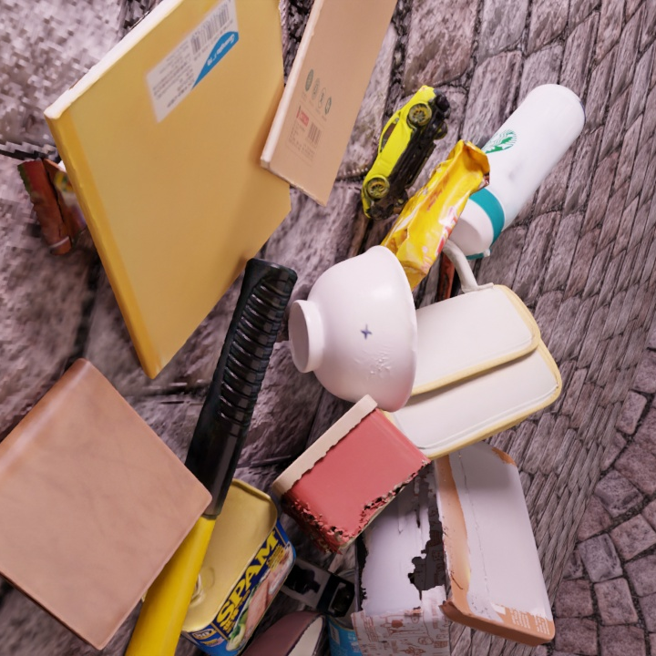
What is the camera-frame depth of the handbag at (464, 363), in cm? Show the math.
Opposite edges: (449, 243), (430, 459)
Actual size across the line of sight ≈ 17.8 cm
Size in the image = √((449 - 430)² + (459 - 243)²) = 217 px
Focal length ≈ 840 px
Distance = focal length × actual size / size in the image = 840 × 17.8 / 217 = 68.9 cm
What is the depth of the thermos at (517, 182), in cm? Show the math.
Opposite edges: (568, 88), (451, 242)
Actual size across the line of sight ≈ 18.1 cm
Size in the image = √((568 - 451)² + (242 - 88)²) = 193 px
Distance = focal length × actual size / size in the image = 840 × 18.1 / 193 = 78.8 cm
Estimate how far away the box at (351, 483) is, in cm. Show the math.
Opposite edges: (396, 426), (299, 524)
Actual size across the line of sight ≈ 9.7 cm
Size in the image = √((396 - 299)² + (524 - 426)²) = 138 px
Distance = focal length × actual size / size in the image = 840 × 9.7 / 138 = 59.0 cm
